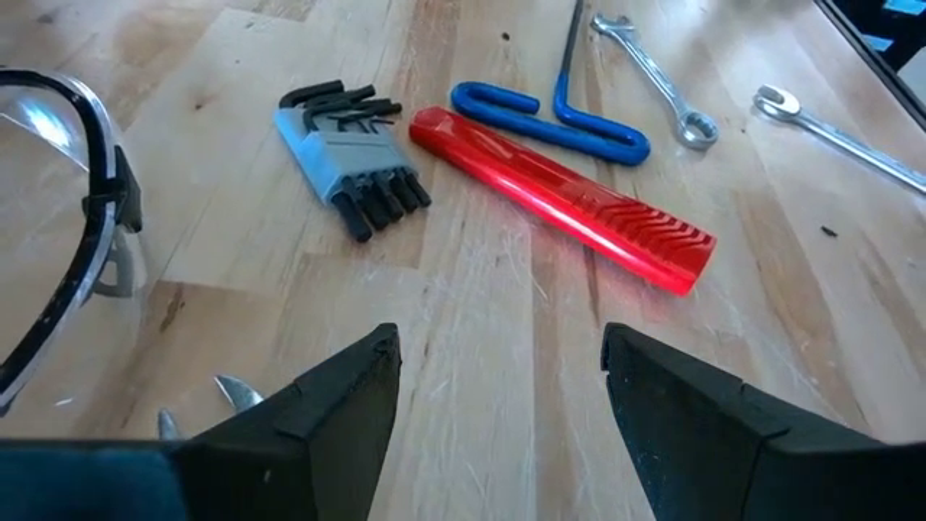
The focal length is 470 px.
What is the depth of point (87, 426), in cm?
12.8
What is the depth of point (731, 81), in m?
0.31
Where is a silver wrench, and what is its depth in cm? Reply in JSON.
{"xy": [696, 128], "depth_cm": 25.8}
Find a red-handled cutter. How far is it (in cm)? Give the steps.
Position in the image: (631, 232)
Opposite edges: (410, 129), (702, 268)
Span in the image = √((702 - 410)² + (268 - 129)²) = 323 px
Actual span ≈ 13.8 cm
Depth = focal length · actual span / span in the image = 470 · 13.8 / 323 = 20.1 cm
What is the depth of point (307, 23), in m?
0.27
